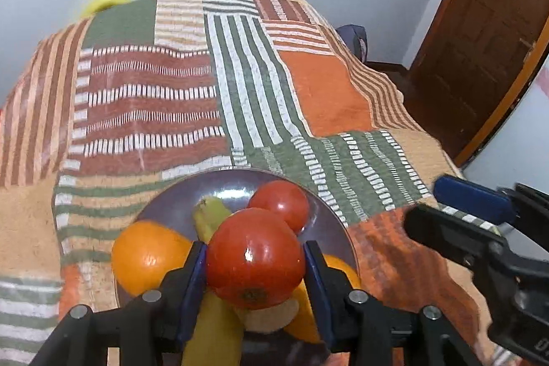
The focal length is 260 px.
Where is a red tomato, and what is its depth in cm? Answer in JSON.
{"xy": [255, 264], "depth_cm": 9.3}
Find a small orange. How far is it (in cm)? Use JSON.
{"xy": [147, 249], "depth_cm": 13.7}
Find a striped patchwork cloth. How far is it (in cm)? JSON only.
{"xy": [154, 91], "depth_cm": 28.5}
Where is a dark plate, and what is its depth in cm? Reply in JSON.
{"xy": [276, 360], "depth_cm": 15.1}
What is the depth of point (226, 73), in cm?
32.8
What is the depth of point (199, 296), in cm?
9.1
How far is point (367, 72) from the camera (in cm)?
43.7
